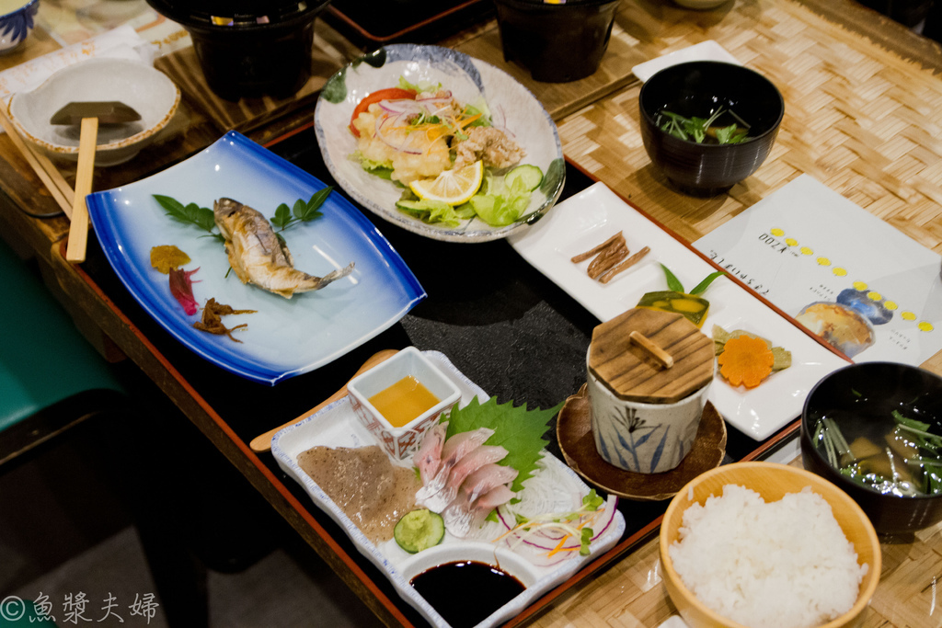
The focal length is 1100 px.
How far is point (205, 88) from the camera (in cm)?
95.1
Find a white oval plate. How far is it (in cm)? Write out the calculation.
Location: (465, 89)
Endpoints: (317, 105), (560, 155)
Apparent size = sqrt((560 - 317)^2 + (155 - 105)^2) = 248 px
Physical size ≈ 20.3 cm
Depth = focal length * physical size / apparent size = 1100 * 20.3 / 248 = 90.0 cm
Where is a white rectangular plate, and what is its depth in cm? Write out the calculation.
Location: (690, 270)
Endpoints: (548, 213), (809, 392)
Apparent size = sqrt((809 - 548)^2 + (392 - 213)^2) = 316 px
Physical size ≈ 22.4 cm
Depth = focal length * physical size / apparent size = 1100 * 22.4 / 316 = 78.0 cm
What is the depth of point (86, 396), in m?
0.815
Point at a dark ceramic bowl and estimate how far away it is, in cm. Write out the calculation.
Location: (701, 103)
Endpoints: (644, 146), (782, 99)
Apparent size = sqrt((782 - 644)^2 + (146 - 99)^2) = 146 px
Physical size ≈ 11.3 cm
Depth = focal length * physical size / apparent size = 1100 * 11.3 / 146 = 85.1 cm
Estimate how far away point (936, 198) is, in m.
0.861
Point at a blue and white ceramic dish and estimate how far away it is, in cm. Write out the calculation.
Location: (276, 314)
Endpoints: (86, 199), (400, 317)
Apparent size = sqrt((400 - 86)^2 + (317 - 199)^2) = 335 px
Physical size ≈ 24.6 cm
Depth = focal length * physical size / apparent size = 1100 * 24.6 / 335 = 80.8 cm
